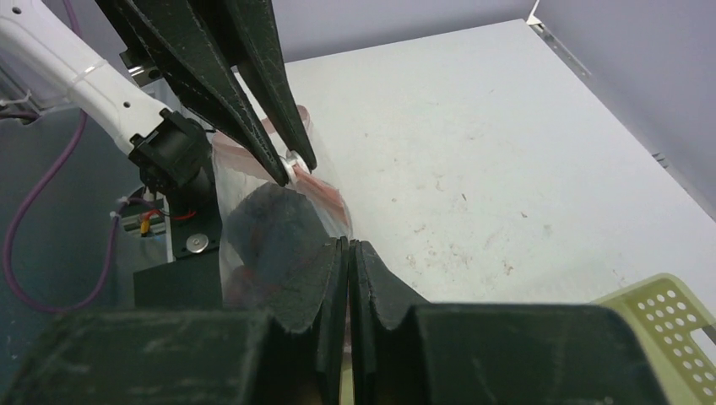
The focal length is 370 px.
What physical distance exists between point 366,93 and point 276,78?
549 mm

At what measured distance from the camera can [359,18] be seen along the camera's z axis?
0.723 metres

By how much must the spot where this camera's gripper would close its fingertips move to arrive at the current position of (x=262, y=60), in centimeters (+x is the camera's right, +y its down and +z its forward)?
(-3.7, -7.9, 0.7)

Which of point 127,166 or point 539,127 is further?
point 539,127

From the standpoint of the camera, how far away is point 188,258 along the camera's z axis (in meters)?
0.499

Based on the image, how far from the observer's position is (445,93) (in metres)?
0.693

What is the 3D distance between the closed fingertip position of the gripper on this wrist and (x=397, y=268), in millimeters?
367

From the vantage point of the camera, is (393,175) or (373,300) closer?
(373,300)

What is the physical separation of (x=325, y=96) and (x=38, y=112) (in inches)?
19.95

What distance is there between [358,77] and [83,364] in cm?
72.5

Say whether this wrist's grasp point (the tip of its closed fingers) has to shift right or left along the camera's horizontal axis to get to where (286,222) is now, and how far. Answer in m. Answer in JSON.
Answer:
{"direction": "left", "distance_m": 0.033}

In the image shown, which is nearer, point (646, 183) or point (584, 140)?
point (646, 183)

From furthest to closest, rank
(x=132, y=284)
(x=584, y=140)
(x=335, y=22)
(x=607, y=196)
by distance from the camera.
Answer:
(x=335, y=22), (x=584, y=140), (x=607, y=196), (x=132, y=284)

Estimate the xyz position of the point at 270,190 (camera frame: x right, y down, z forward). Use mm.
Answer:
(-45, -6, 195)

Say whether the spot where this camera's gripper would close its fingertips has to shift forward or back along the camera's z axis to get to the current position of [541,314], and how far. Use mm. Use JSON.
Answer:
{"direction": "back", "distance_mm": 116}

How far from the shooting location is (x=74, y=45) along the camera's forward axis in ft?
1.270

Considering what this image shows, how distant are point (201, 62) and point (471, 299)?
0.442 metres

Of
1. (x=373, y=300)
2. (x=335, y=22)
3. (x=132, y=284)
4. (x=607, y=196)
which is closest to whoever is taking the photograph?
(x=373, y=300)

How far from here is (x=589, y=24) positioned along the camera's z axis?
725 millimetres

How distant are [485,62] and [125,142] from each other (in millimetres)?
659

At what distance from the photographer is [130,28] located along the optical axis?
0.166m

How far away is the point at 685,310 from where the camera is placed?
0.414 meters

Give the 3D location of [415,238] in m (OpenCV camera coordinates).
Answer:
(0.087, 0.053, 0.530)

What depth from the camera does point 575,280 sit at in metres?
0.502

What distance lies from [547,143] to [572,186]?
0.090 meters

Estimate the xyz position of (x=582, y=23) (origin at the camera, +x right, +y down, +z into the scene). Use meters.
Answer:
(0.464, -0.366, 0.741)

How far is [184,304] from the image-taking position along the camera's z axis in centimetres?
46.5
